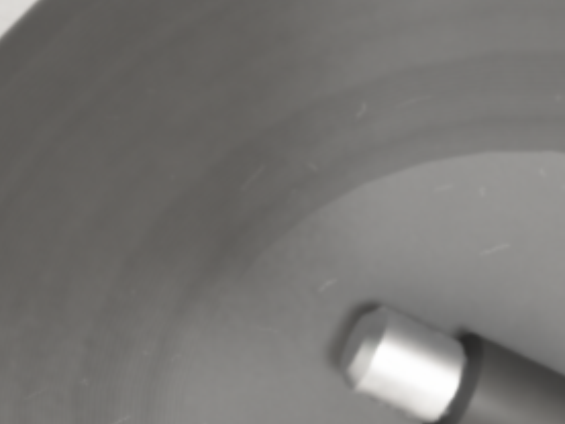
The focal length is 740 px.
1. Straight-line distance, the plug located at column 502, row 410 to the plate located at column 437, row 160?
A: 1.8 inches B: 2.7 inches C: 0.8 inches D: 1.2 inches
D
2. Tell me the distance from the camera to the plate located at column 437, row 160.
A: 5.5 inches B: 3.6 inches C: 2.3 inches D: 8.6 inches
B
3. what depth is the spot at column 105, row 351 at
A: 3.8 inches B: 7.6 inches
A
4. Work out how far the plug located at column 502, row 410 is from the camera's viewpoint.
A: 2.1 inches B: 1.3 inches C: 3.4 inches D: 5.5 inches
C
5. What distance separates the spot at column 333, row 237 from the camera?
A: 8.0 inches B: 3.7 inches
B
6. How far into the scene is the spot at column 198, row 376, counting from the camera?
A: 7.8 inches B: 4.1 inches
B
